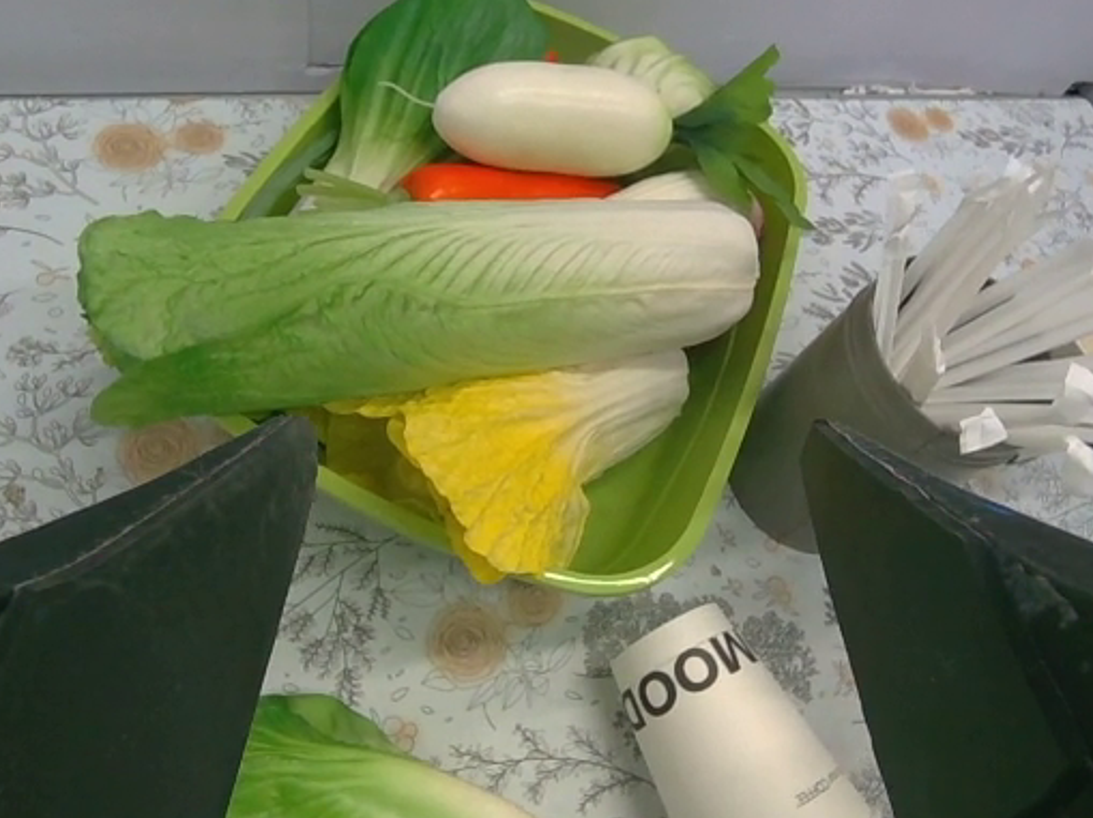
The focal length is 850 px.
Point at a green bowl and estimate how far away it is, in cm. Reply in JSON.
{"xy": [658, 501], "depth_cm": 45.9}
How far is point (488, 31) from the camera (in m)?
0.459
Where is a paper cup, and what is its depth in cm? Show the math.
Pixel: (739, 765)
Edge pixels: (664, 802), (793, 706)
Size in pixels = √((793 - 664)² + (802 - 706)²) = 161 px
Actual size ≈ 7.1 cm
Depth = focal length × actual size / size in pixels = 850 × 7.1 / 161 = 37.5 cm
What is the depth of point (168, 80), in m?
0.544
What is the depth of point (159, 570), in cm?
9.5
